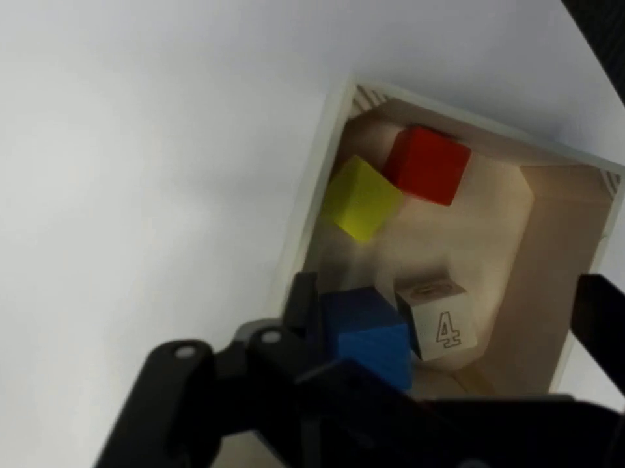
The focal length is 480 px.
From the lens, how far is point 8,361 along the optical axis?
24.2 centimetres

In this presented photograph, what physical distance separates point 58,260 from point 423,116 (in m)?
0.183

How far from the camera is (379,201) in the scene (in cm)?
21.8

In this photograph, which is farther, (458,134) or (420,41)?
(420,41)

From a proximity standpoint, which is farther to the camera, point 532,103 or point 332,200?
point 532,103

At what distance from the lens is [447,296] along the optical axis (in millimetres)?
235

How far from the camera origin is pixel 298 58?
0.237 m

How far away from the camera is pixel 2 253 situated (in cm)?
23.5

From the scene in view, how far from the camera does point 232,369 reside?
0.113 meters

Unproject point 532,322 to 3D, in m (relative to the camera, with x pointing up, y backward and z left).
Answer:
(-0.045, -0.235, -0.112)

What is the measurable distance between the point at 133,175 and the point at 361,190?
10.9 cm

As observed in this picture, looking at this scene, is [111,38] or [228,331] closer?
[111,38]

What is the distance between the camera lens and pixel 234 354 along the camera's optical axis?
118 millimetres

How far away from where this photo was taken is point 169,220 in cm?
24.1

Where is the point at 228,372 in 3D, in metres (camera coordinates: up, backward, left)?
(-0.032, -0.112, 0.019)

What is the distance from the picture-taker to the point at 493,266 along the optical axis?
26.1 cm

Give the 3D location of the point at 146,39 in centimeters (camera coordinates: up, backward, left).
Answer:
(9.0, -22.9, 7.6)

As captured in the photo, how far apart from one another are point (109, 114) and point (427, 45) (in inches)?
6.26

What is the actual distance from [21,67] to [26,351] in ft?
0.436

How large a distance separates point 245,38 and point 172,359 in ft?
0.573

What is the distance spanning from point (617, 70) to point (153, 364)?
123.9 cm
